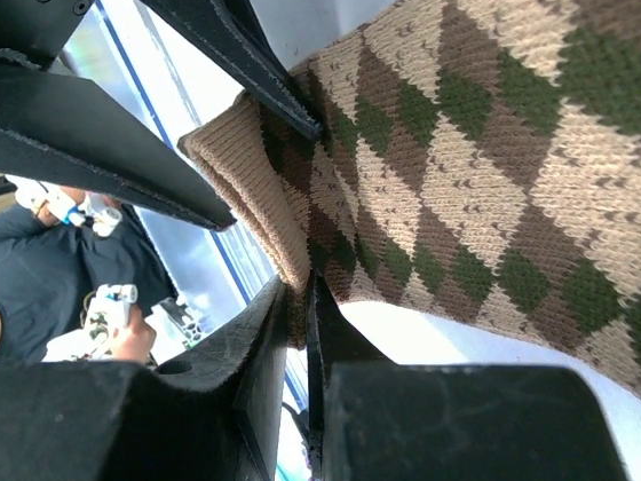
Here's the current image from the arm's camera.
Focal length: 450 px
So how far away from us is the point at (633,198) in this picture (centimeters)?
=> About 6.8 centimeters
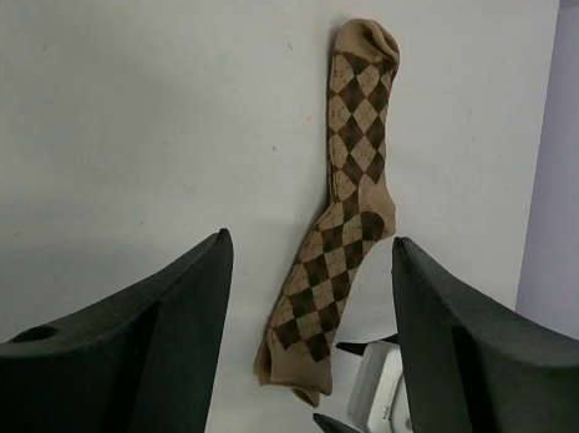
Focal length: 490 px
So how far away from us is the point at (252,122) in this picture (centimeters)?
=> About 33.5 centimeters
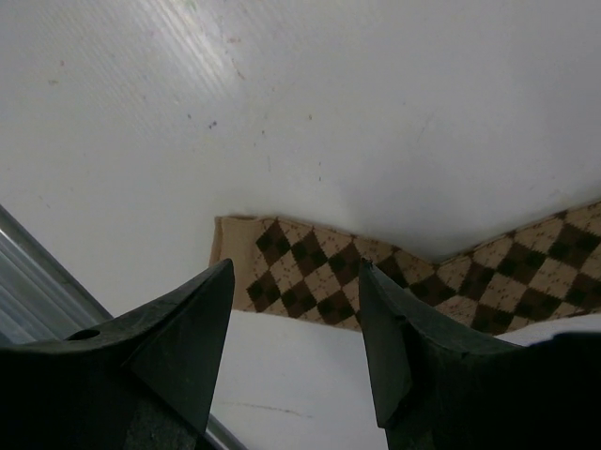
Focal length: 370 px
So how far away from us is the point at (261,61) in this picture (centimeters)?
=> About 21.8 centimeters
